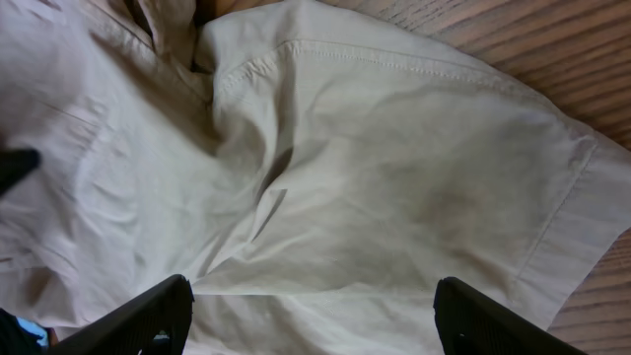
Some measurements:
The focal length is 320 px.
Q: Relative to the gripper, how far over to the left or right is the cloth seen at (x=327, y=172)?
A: Approximately 0.8 centimetres to the right.
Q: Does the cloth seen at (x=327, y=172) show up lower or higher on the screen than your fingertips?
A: The cloth seen at (x=327, y=172) is higher in the photo.
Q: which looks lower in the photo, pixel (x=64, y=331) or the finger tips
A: In the photo, pixel (x=64, y=331) appears lower than the finger tips.
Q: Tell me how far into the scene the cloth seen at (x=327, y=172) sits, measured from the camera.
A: 17.9 centimetres, roughly.
